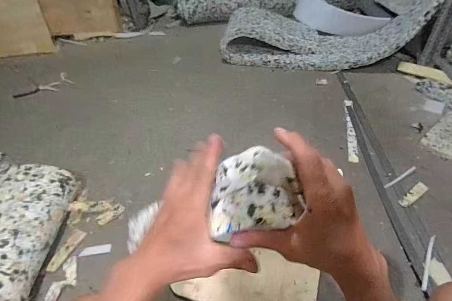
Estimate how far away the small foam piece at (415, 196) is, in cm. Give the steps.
Edge pixels: (402, 206), (425, 184)
Actual span ≈ 11.5 cm
Apparent span = sqrt((425 - 402)^2 + (206 - 184)^2) = 32 px
Focal length ≈ 270 px
Depth = focal length * actual span / apparent span = 270 * 11.5 / 32 = 97.0 cm
